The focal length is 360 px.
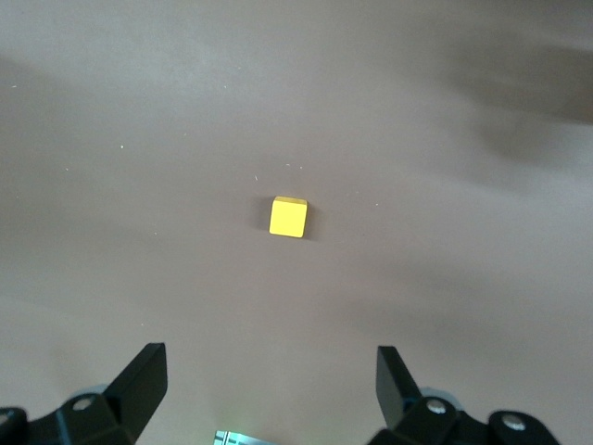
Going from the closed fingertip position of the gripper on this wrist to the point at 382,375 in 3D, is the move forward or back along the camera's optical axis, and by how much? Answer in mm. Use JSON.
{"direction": "back", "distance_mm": 23}

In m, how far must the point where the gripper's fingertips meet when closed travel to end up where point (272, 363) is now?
0.505

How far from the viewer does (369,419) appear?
64.3cm

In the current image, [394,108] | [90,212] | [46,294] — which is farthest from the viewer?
[46,294]

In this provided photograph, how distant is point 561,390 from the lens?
1.991ft

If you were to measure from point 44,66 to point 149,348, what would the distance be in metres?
0.603

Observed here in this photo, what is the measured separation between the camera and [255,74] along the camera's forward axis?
53.1 cm

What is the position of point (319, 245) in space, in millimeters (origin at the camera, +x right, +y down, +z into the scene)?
(33, 34, 581)

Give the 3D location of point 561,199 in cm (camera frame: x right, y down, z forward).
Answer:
(39.9, -3.7, 54.0)

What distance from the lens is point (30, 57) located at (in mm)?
547

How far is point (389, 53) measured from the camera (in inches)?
20.19

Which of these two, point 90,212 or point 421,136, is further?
point 90,212

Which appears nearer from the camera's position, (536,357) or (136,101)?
(136,101)

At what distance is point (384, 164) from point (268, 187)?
7.23 inches

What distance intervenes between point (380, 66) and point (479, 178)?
22.5cm

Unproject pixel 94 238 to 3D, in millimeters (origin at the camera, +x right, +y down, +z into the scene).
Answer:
(-345, 25, 603)

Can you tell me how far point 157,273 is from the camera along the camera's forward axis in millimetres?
609

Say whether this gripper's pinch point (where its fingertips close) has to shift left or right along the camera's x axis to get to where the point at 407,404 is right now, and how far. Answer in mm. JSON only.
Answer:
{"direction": "right", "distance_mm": 45}

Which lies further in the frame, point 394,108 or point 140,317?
point 140,317

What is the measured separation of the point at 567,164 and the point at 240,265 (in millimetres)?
526

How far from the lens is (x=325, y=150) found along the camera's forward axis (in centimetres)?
54.8

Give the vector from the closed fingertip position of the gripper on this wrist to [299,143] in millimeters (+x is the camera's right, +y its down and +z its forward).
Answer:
(12, -183, 385)

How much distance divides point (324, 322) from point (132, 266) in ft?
1.122

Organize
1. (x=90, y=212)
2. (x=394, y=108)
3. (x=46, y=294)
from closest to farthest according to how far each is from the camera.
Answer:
(x=394, y=108), (x=90, y=212), (x=46, y=294)

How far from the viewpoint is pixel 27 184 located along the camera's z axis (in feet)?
1.938

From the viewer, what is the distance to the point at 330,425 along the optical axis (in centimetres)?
65.1

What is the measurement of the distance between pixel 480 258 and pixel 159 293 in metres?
0.535
